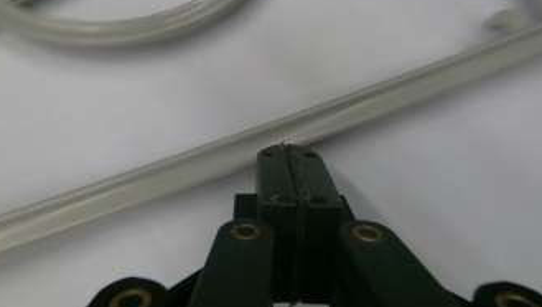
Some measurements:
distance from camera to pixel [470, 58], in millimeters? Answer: 135
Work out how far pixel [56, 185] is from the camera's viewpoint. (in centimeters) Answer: 11.5
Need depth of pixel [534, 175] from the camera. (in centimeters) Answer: 13.1
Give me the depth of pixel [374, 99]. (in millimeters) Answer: 129
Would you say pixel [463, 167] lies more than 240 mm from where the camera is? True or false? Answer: false
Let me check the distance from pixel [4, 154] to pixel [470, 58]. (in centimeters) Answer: 17.1
